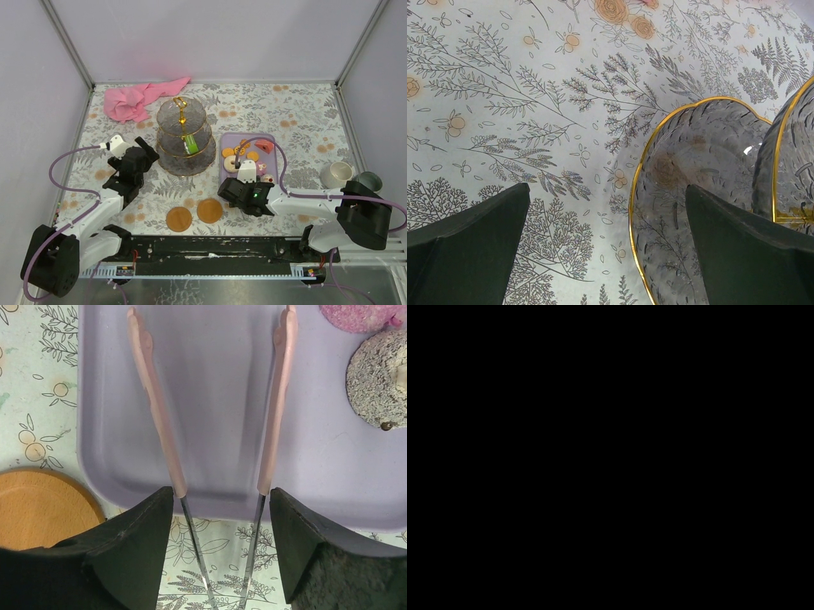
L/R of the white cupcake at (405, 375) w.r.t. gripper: right
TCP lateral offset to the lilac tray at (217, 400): left: 0.002 meters
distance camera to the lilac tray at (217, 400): 0.163 meters
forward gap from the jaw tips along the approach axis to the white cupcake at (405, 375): 0.034 meters
